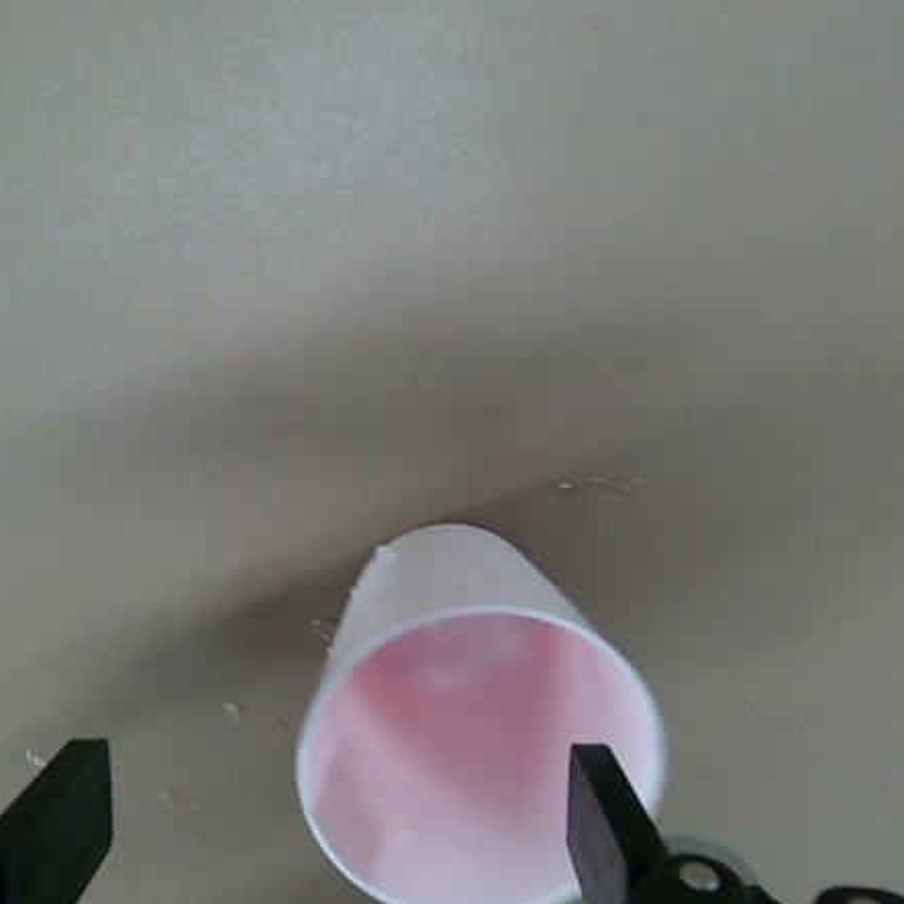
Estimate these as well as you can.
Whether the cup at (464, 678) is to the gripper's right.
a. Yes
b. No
a.
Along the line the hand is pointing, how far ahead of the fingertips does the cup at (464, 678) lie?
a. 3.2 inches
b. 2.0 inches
a.
